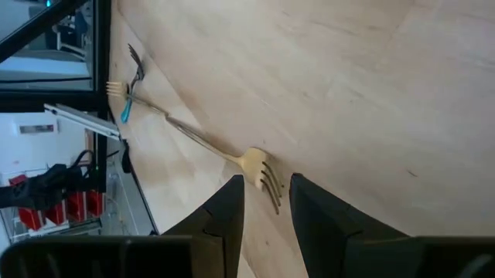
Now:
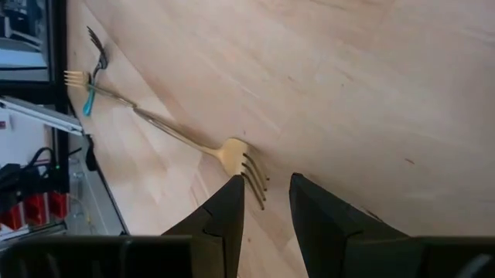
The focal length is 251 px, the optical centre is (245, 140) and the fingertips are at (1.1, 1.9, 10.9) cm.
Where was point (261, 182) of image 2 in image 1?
[277, 189]
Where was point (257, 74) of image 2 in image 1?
[275, 89]
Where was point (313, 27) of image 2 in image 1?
[325, 49]
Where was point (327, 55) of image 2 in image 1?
[338, 75]
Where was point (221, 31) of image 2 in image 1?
[244, 49]
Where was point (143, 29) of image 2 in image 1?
[176, 46]
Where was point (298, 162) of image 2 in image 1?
[311, 171]
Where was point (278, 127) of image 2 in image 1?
[294, 139]
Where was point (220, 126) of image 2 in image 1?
[242, 136]
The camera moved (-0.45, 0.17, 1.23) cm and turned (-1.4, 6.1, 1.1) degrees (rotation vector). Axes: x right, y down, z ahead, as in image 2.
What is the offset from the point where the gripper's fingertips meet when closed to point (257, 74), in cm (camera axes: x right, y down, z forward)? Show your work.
Match in image 1: (275, 89)
Lens distortion: small, but the shift is too small to rely on once the turn is undone
Depth by eye ≈ 12.5 cm
Right of the camera = (x − centre x) × depth / focal length = (257 − 245) × 12.5 / 251 = 0.6 cm
Down from the camera = (y − centre y) × depth / focal length = (74 − 140) × 12.5 / 251 = -3.3 cm
Offset = (right, down, depth) − fingertips = (0.6, -3.3, 12.5) − (1.1, 1.9, 10.9) = (-0.5, -5.2, 1.6) cm
Between the fingers? no
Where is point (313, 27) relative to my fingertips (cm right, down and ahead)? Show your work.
Match in image 1: (325, 49)
Lens distortion: small
With the camera's turn undone = (325, 49) rotated by (1.4, -6.1, -1.1) degrees = (295, 43)
Disparity in x = 295 − 313 = -18 px
Pixels from centre = 295 − 245 = 50 px
Depth = (focal length × move right − pixels from centre × move ahead) / disparity = (251 × (-0.45) − 50 × 1.23) / (-18) = (-112.95 − 61.5) / (-18) = -174.45 / (-18) = 9.7 cm
Right of the camera = (x − centre x) × depth / focal length = (313 − 245) × 9.7 / 251 = 2.6 cm
Down from the camera = (y − centre y) × depth / focal length = (27 − 140) × 9.7 / 251 = -4.4 cm
Offset = (right, down, depth) − fingertips = (2.6, -4.4, 9.7) − (1.1, 1.9, 10.9) = (1.5, -6.3, -1.2) cm
Between the fingers? no
